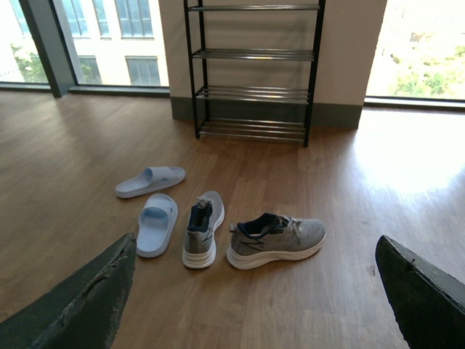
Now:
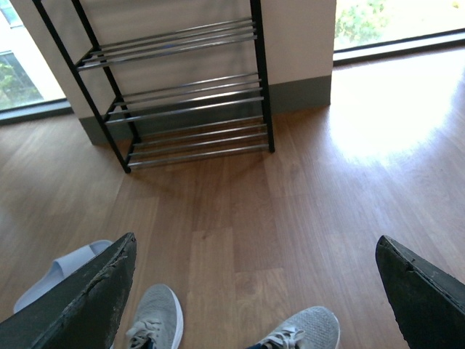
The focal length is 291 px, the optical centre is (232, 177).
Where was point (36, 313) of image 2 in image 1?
on the gripper
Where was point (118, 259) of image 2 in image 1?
on the gripper
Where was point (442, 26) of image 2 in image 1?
out of view
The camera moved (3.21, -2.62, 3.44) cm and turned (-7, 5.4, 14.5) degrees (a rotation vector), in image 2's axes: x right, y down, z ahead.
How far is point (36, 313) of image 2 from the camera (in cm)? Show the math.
In image 1: it moves with the camera, so can't triangulate
Estimated depth: about 6.2 cm
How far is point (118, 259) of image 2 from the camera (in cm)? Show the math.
In image 1: it moves with the camera, so can't triangulate
Estimated depth: about 8.3 cm
